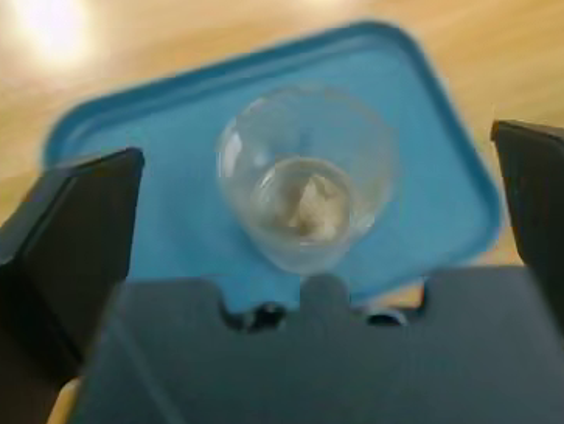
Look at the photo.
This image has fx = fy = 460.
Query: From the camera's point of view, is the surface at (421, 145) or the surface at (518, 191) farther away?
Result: the surface at (421, 145)
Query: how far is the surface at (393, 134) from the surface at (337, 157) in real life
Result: 3.8 cm
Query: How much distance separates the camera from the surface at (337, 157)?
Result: 26.6 cm
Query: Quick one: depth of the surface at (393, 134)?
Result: 27.0 cm
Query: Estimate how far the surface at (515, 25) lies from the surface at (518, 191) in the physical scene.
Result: 24.4 cm
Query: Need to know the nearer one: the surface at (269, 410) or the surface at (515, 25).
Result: the surface at (269, 410)
